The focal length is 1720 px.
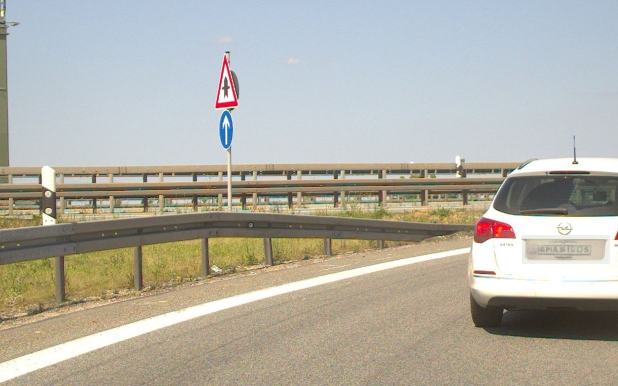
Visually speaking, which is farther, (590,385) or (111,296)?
(111,296)

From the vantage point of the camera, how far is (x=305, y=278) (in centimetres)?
1854

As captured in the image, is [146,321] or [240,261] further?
[240,261]

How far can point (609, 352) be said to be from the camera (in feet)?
43.2

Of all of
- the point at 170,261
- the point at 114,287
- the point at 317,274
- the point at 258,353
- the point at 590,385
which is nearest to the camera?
the point at 590,385

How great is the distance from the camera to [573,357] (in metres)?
12.9

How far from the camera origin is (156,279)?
60.4 feet

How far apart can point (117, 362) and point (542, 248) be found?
12.0ft

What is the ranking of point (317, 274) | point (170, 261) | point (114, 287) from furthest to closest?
point (170, 261)
point (317, 274)
point (114, 287)

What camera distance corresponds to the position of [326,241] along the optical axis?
25910mm

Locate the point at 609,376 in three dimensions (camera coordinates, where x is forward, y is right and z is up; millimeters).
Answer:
(13086, 2281, -1382)

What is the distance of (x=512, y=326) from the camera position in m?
14.7

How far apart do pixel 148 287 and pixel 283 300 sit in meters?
1.98

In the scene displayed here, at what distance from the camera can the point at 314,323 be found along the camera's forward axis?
48.1ft

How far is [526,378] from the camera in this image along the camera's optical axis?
11.6 metres

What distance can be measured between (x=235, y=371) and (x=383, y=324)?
3.28 m

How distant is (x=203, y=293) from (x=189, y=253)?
6144 mm

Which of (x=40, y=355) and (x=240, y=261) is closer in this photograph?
(x=40, y=355)

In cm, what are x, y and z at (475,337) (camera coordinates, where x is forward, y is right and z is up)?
(1375, 133, -115)

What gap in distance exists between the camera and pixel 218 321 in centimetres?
1430

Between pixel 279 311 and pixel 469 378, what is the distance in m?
4.19

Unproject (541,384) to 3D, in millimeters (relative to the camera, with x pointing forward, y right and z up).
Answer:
(11129, 1502, -1230)

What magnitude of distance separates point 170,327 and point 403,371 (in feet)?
9.32
